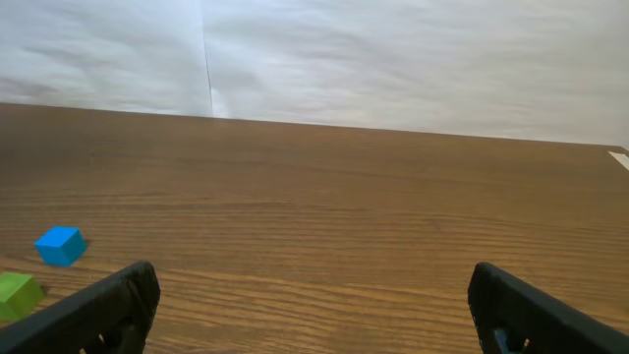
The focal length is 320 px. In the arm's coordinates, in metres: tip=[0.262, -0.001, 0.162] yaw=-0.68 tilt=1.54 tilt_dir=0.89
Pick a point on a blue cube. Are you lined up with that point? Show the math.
Blue cube: pixel (60, 245)
Where the gripper would land, going straight down: below the picture
Gap right in the picture ≈ -0.236 m
Gap up in the picture ≈ 0.156 m
Picture right, in the arm's axes = (cos(yaw), sin(yaw)) = (cos(-0.68), sin(-0.68)) = (0.778, -0.629)
Picture up, in the arm's axes = (-sin(yaw), cos(yaw)) = (0.629, 0.778)
Move = gap right * picture right + gap up * picture up = -0.236 * (0.778, -0.629) + 0.156 * (0.629, 0.778) = (-0.085, 0.270) m
Target = tip + move = (0.262, -0.001) + (-0.085, 0.270) = (0.177, 0.269) m
Length of the move = sqrt((-0.085)^2 + 0.270^2) = 0.283 m
Lined up (within 0.02 m)? 0.283 >= 0.02, so no
